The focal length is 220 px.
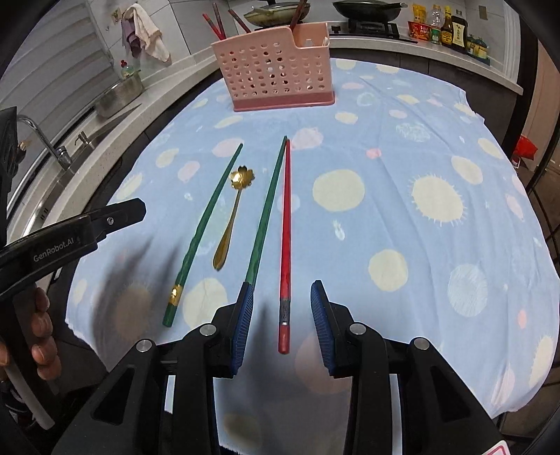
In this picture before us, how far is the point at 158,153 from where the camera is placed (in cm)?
33.1

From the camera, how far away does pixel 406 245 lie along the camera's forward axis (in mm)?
158

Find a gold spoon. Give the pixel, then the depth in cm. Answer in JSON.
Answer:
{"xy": [231, 217], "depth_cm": 20.9}

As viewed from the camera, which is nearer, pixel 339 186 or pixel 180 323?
pixel 180 323

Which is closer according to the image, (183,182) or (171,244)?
(171,244)

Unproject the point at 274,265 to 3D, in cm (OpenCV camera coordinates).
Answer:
(-0.6, 2.4, 17.2)

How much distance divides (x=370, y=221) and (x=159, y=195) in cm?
25.8

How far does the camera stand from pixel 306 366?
12.6 centimetres

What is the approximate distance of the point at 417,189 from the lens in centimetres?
18.4

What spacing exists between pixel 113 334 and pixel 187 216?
0.161 metres

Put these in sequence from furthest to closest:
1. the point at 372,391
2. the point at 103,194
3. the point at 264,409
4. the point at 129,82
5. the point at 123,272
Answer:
the point at 129,82, the point at 103,194, the point at 123,272, the point at 264,409, the point at 372,391

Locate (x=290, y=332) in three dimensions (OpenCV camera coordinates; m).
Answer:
(0.006, 0.068, 0.141)

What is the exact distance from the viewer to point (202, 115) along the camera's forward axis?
373mm

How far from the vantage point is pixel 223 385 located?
4.97 inches

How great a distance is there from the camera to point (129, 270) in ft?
0.658

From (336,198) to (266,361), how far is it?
0.496ft

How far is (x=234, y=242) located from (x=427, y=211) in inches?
7.17

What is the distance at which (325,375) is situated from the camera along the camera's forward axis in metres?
0.121
